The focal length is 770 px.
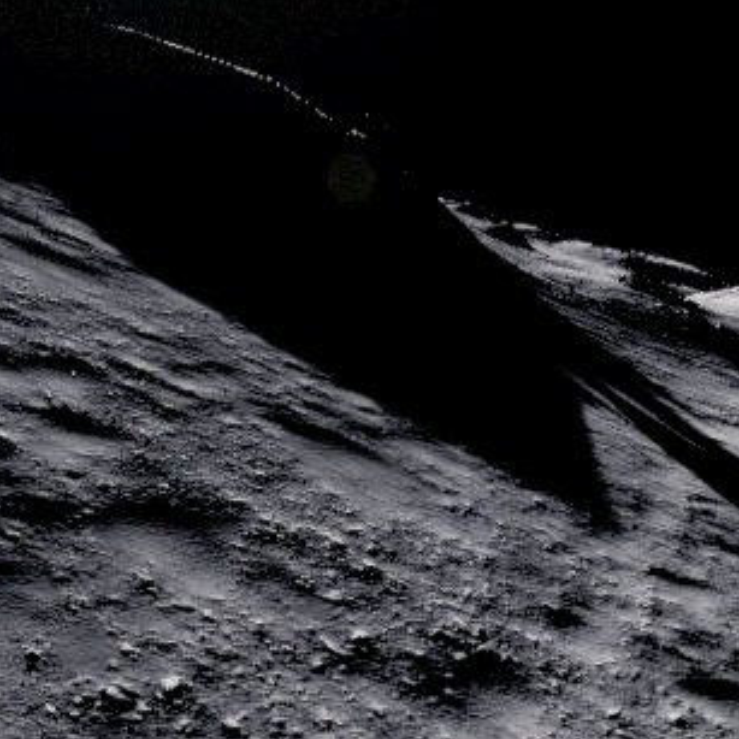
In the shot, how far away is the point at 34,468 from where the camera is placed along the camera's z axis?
498 centimetres

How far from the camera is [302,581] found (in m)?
5.05

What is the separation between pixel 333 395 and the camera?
28.9 ft

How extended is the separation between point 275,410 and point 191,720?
165 inches

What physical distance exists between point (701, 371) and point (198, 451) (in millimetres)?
29910

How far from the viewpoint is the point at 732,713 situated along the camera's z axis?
565 cm

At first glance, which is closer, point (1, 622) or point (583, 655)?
point (1, 622)

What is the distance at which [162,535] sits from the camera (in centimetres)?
488

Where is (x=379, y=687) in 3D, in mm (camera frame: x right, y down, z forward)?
(64, 1759, 4393)

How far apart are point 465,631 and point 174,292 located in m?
6.21

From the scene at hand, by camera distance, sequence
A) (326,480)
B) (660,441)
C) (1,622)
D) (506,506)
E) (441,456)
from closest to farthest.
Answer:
1. (1,622)
2. (326,480)
3. (506,506)
4. (441,456)
5. (660,441)

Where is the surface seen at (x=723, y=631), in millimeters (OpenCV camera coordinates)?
(3208, 2361, 6979)

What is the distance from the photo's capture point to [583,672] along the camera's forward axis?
543cm

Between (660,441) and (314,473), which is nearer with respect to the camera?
(314,473)

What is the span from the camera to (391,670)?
15.0ft

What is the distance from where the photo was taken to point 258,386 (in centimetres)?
808

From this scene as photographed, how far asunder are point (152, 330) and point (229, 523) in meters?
3.52

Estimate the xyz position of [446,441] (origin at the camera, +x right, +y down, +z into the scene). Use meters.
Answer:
(0.91, 0.83, 8.99)

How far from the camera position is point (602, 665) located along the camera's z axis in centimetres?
563

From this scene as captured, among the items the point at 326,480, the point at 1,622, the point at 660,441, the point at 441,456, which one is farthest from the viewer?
the point at 660,441

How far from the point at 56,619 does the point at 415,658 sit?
209 cm

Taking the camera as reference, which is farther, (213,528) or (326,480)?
(326,480)

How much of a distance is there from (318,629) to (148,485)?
5.19ft
